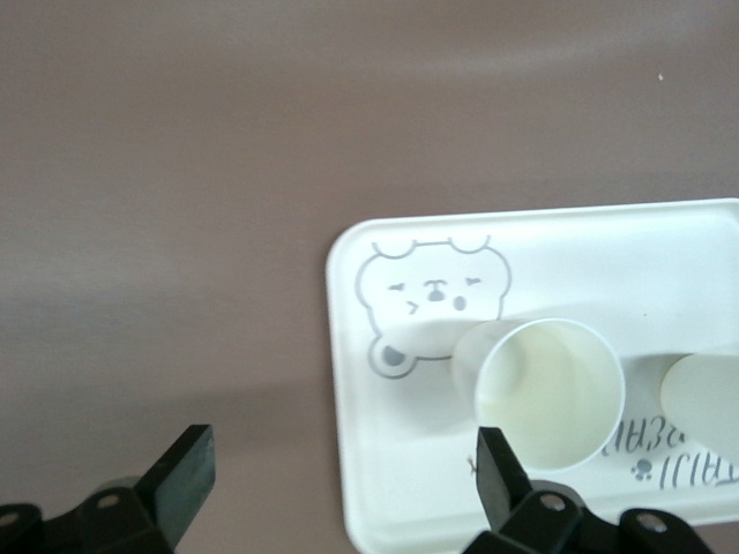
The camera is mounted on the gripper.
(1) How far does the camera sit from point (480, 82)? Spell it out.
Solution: Thirty centimetres
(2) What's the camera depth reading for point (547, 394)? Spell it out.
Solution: Thirty centimetres
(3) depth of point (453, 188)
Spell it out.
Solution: Thirty centimetres
